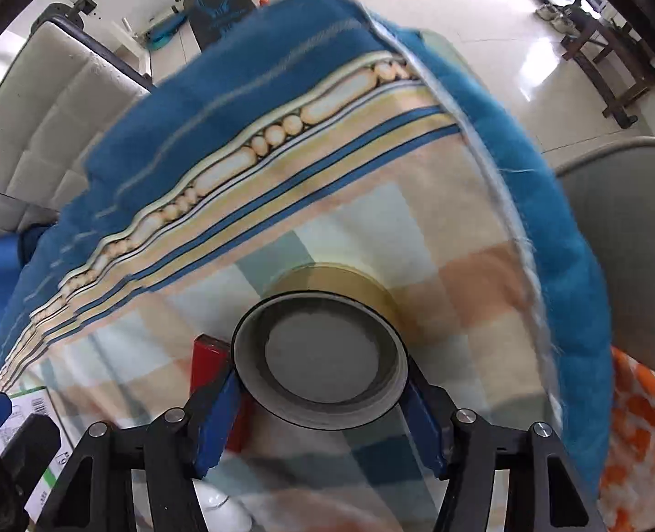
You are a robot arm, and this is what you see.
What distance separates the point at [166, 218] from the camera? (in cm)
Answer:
10.7 cm
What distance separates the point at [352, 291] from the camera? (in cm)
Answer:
8.5 cm
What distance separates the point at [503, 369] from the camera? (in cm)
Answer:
9.4 cm
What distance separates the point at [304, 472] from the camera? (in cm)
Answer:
12.0 cm
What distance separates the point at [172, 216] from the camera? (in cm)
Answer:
10.6 cm
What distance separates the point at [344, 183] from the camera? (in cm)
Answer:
9.0 cm
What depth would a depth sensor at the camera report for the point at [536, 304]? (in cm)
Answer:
8.3 cm
